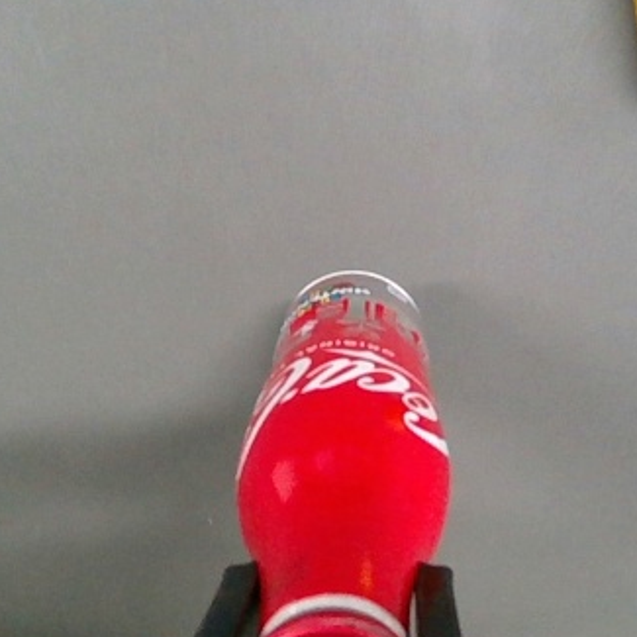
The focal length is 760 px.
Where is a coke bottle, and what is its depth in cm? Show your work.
Location: (342, 477)
Endpoints: (247, 544), (436, 544)
Size in the image = 436 - 247 = 189 px
Real size ~ 3.9 cm
Depth = focal length * real size / size in the image = 760 * 3.9 / 189 = 15.7 cm
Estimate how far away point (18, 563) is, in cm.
33.8
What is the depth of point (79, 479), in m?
0.332
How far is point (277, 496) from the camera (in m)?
0.155
